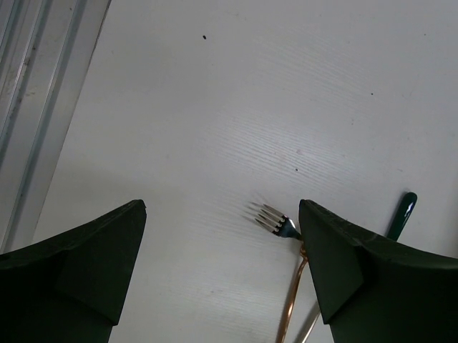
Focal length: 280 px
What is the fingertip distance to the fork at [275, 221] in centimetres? 19.8
